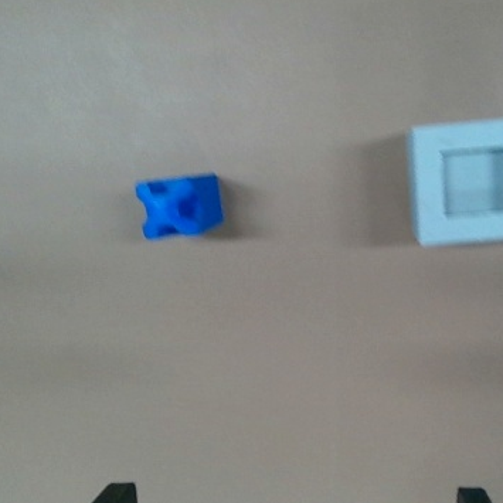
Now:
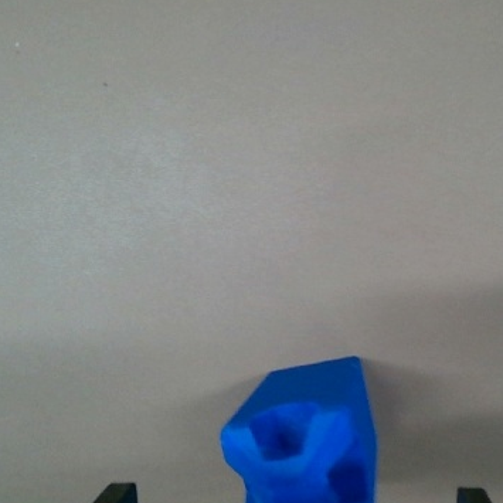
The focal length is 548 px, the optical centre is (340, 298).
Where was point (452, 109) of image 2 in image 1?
[270, 46]
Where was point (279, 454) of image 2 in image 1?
[159, 194]
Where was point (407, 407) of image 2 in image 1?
[239, 202]
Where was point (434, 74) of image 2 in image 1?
[261, 26]
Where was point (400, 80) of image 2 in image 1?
[244, 27]
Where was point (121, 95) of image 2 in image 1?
[96, 18]
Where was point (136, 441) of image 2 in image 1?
[98, 209]
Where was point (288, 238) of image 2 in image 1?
[182, 106]
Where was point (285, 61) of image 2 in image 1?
[185, 9]
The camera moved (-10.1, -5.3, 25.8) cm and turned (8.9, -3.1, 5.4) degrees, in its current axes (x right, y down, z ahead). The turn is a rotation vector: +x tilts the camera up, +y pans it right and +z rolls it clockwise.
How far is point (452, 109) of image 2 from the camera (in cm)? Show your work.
In image 1: (270, 46)
Lens distortion: small
With the camera's turn undone = (270, 46) rotated by (-8.9, 3.1, -5.4) degrees = (285, 150)
Disparity in x = 285 - 452 = -167 px
Pixels from centre = 285 - 340 = -55 px
Depth = (focal length · move right - pixels from centre · move ahead) / disparity = (548 · (-10.1) - (-55) · 25.8) / (-167) = (-5534.8 - (-1419)) / (-167) = -4115.8 / (-167) = 24.6 cm
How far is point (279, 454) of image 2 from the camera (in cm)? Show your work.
In image 1: (159, 194)
Lens distortion: small
With the camera's turn undone = (159, 194) rotated by (-8.9, 3.1, -5.4) degrees = (189, 297)
Disparity in y = 297 - 454 = -157 px
Pixels from centre = 297 - 298 = -1 px
Depth = (focal length · move down - pixels from centre · move ahead) / disparity = (548 · (-5.3) - (-1) · 25.8) / (-157) = (-2904.4 - (-25.8)) / (-157) = -2878.6 / (-157) = 18.3 cm
